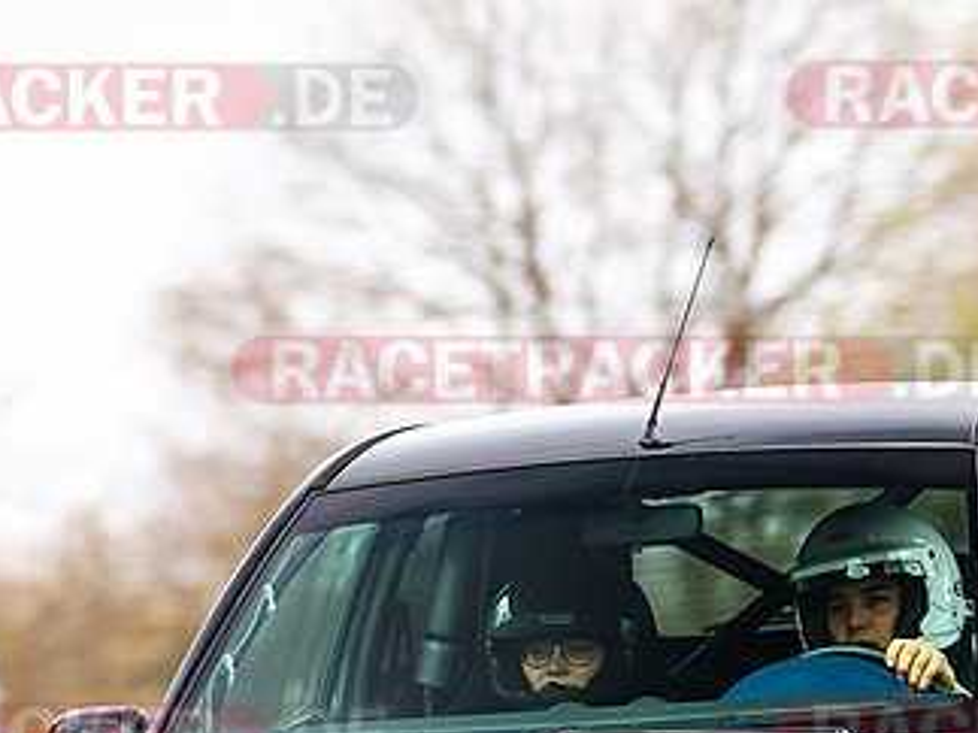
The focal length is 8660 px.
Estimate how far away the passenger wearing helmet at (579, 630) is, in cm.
1615.6
